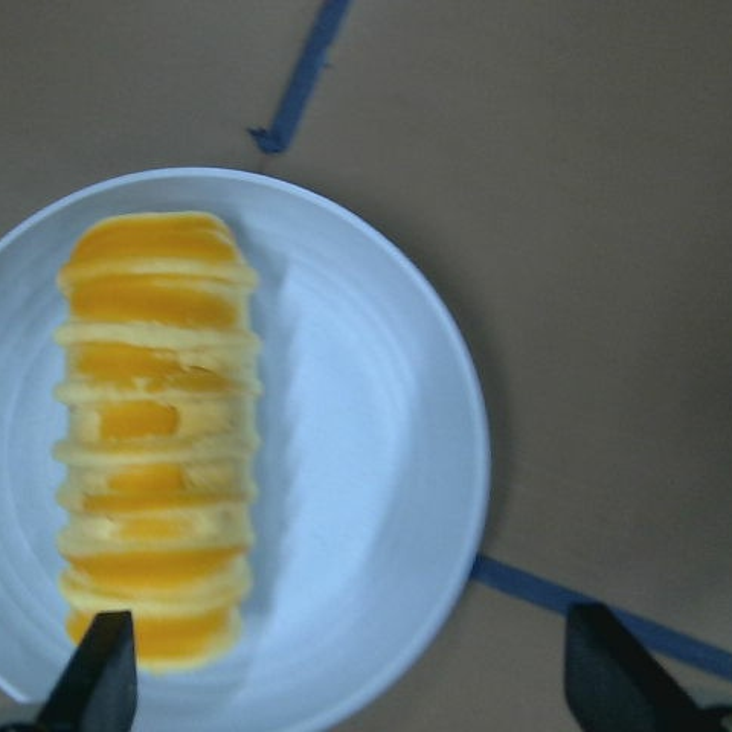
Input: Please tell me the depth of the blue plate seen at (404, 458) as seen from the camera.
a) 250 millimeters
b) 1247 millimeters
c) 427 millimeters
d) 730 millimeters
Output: a
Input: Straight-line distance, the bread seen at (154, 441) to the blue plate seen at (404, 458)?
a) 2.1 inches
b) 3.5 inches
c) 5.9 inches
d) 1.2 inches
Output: b
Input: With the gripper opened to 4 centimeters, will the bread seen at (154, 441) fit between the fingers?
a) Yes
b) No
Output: b
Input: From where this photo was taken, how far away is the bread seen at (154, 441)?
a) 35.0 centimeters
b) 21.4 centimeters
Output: b
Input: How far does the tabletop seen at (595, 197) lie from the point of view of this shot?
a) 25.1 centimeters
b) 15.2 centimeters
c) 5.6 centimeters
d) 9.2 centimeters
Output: a
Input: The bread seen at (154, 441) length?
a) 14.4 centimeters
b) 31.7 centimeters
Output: a
